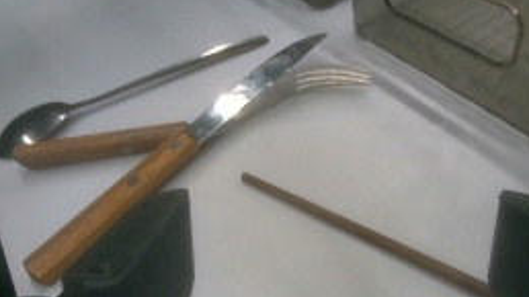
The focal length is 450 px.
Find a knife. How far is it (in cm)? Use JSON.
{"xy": [60, 250], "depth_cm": 20.2}
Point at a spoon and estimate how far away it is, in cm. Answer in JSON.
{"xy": [39, 119], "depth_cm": 26.9}
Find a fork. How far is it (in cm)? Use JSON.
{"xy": [56, 152], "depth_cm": 24.3}
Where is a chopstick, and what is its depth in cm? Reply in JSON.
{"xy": [396, 248], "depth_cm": 19.2}
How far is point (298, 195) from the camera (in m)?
0.220
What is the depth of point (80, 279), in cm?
6.4
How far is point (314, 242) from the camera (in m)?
0.202
